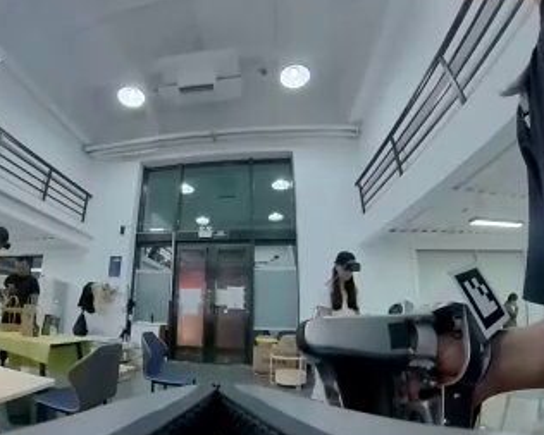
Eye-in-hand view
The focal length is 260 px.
Tell which is farther away: the spot at pixel (154, 24) or the spot at pixel (376, 133). Answer in a sentence.
Looking at the spot at pixel (154, 24) and the spot at pixel (376, 133), the one further back is the spot at pixel (376, 133).
Please determine how far apart the spot at pixel (114, 61) and the spot at pixel (231, 208) are. Answer in a sentence.
The vector from the spot at pixel (114, 61) to the spot at pixel (231, 208) has a length of 12.6 ft.
Compute the depth of the spot at pixel (231, 208) in camera coordinates. Answer in a sentence.
Measured from the camera, the spot at pixel (231, 208) is 18.3 ft away.
Checking: how far is the spot at pixel (231, 189) from my camera right now? Answer in a sentence.
Looking through the camera, the spot at pixel (231, 189) is about 18.8 ft away.
How much farther from the viewer is the spot at pixel (426, 281) than the spot at pixel (114, 61)? Answer in a sentence.
The depth gap between the spot at pixel (114, 61) and the farther spot at pixel (426, 281) is 2.6 ft.
How far does the spot at pixel (42, 260) lie from the point of view of this shot? Answer in a sentence.
The spot at pixel (42, 260) has a depth from the camera of 15.0 ft.
